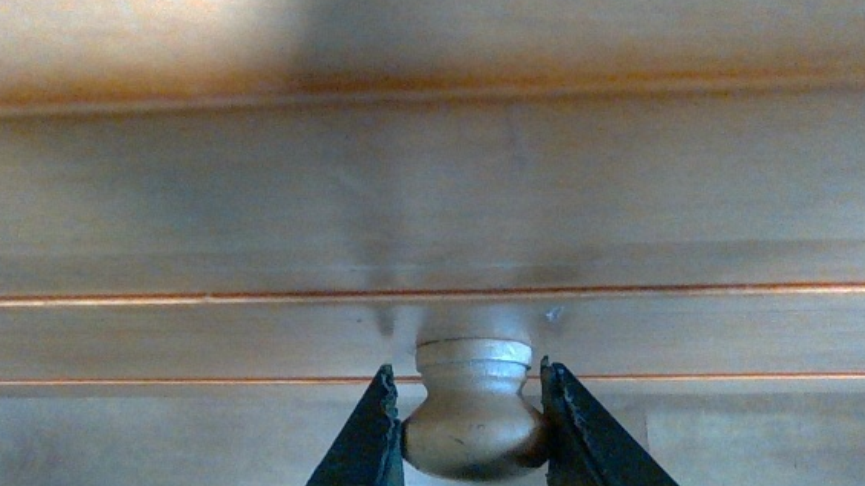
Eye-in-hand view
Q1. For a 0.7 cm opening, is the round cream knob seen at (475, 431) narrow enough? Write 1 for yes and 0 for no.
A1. 0

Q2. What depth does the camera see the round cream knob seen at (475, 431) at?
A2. Its depth is about 85 mm.

